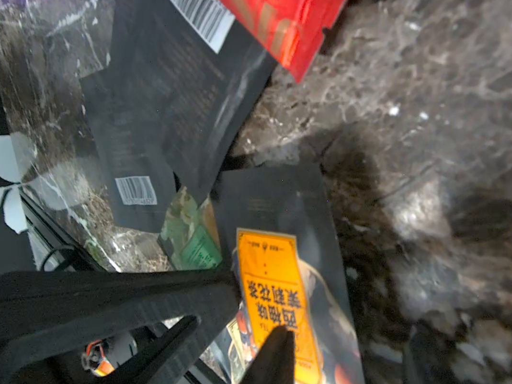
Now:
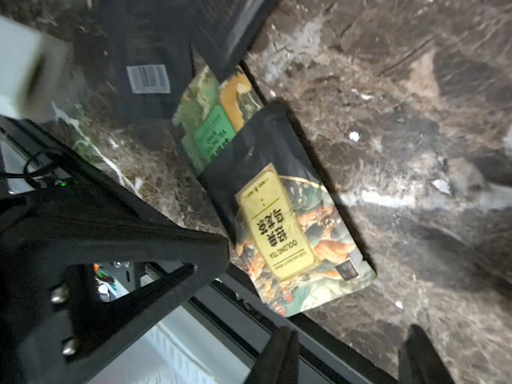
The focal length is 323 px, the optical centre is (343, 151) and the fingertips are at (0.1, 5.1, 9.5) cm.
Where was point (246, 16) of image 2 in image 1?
[217, 132]
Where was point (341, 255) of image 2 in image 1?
out of view
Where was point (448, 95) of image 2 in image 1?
[463, 237]
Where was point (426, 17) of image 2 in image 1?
[421, 138]
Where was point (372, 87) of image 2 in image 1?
[366, 217]
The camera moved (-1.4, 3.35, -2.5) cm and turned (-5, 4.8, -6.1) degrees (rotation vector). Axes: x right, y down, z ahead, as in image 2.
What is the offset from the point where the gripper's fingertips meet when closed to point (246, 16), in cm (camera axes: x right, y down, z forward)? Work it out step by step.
In image 1: (217, 132)
Lens distortion: small, but non-square pixels can throw off triangulation
Depth ≈ 14.1 cm
Right of the camera ≈ -4.2 cm
Down from the camera ≈ -5.5 cm
Offset = (right, down, depth) − fingertips = (-4.2, -5.5, 14.1) − (0.1, 5.1, 9.5) = (-4.3, -10.6, 4.6) cm
Between the fingers? no
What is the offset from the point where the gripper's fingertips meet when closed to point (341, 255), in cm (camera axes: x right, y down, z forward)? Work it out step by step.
In image 1: out of view, so can't triangulate
Depth ≈ 14.4 cm
Right of the camera ≈ -0.1 cm
Down from the camera ≈ 4.3 cm
Offset = (right, down, depth) − fingertips = (-0.1, 4.3, 14.4) − (0.1, 5.1, 9.5) = (-0.2, -0.8, 4.9) cm
Between the fingers? no
